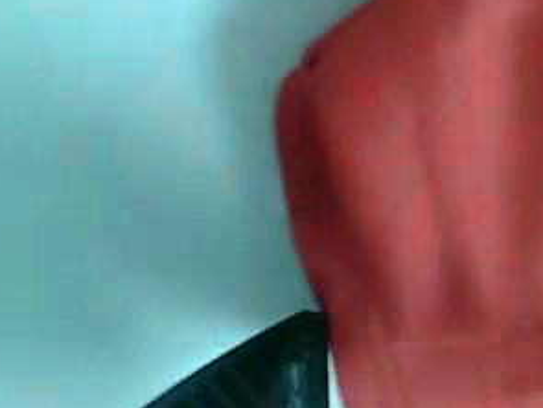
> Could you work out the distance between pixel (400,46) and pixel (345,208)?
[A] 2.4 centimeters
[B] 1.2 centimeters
A
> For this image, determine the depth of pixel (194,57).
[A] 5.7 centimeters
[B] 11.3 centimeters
B
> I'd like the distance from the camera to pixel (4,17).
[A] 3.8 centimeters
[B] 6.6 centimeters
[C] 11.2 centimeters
C
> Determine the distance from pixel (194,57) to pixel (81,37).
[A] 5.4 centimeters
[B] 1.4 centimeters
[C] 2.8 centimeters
B
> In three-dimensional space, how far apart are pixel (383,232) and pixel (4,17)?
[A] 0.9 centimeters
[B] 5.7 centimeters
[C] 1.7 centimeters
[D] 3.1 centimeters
B
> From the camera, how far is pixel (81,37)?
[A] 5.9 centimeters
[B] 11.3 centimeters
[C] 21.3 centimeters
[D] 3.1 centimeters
B
